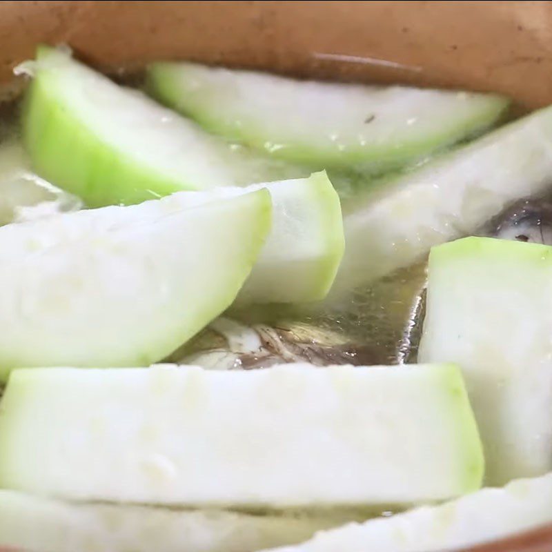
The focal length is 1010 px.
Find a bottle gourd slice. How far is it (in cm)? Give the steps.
Location: (325, 115)
Edge pixels: (151, 90), (485, 129)
Span in the image = √((485 − 151)² + (129 − 90)²) = 336 px
True span ≈ 7.2 cm
Distance from the camera = focal length × true span ÷ span in the image = 1010 × 7.2 ÷ 336 = 21.6 cm
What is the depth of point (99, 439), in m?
0.162
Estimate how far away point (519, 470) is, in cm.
16.7
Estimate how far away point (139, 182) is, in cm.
19.5
